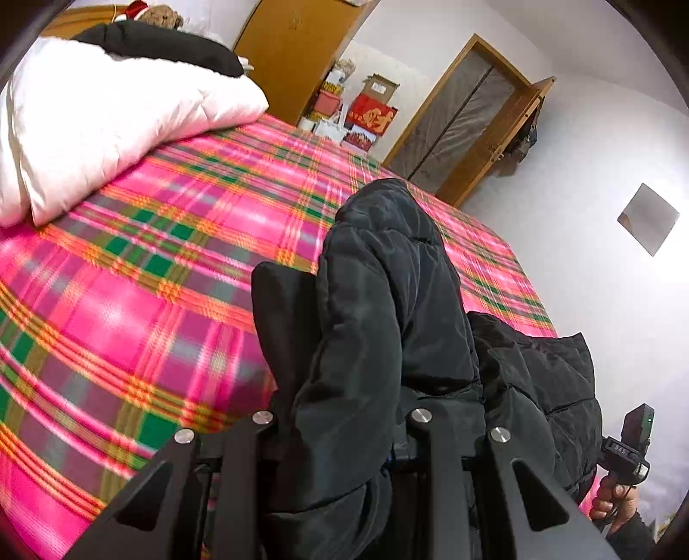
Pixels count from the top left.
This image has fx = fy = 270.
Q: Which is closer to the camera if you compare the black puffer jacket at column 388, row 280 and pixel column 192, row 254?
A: When the black puffer jacket at column 388, row 280 and pixel column 192, row 254 are compared by distance to the camera, the closer is the black puffer jacket at column 388, row 280.
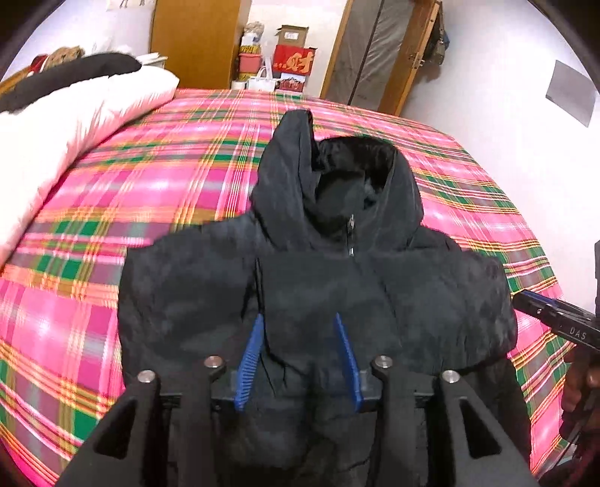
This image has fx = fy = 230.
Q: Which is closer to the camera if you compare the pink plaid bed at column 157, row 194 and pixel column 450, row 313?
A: When the pink plaid bed at column 157, row 194 and pixel column 450, row 313 are compared by distance to the camera, the closer is pixel column 450, row 313.
